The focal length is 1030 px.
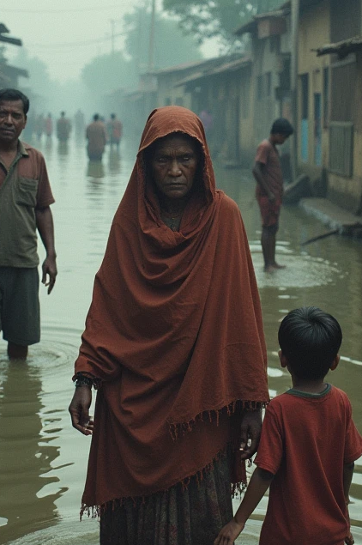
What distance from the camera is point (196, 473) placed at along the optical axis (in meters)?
3.66

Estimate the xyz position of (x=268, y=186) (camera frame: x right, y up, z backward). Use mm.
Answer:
(913, 891, -10815)

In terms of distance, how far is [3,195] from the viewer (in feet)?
21.5

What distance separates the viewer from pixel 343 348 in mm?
7737

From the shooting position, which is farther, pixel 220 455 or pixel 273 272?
pixel 273 272

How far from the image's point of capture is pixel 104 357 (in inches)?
149

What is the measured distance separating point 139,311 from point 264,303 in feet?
18.8

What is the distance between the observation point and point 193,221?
378 centimetres

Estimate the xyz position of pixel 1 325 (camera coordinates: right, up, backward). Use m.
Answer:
(-1.20, -0.35, -6.83)

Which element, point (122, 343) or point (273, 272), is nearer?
point (122, 343)

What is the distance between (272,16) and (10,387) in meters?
21.0

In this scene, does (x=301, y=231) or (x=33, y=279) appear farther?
(x=301, y=231)

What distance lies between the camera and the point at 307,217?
715 inches

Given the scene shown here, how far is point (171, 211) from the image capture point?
3.88 m

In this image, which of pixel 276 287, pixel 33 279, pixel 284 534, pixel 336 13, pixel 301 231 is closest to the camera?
pixel 284 534

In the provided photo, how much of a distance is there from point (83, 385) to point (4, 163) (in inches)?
119

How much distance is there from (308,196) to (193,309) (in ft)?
58.1

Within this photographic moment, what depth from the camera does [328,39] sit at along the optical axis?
2048 cm

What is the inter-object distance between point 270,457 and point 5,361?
4005mm

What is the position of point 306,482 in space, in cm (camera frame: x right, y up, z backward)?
(42, -70, -344)

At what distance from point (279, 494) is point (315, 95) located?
1901cm

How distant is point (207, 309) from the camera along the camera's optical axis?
3.68 meters

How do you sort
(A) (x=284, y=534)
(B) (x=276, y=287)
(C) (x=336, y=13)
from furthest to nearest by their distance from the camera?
(C) (x=336, y=13) > (B) (x=276, y=287) > (A) (x=284, y=534)
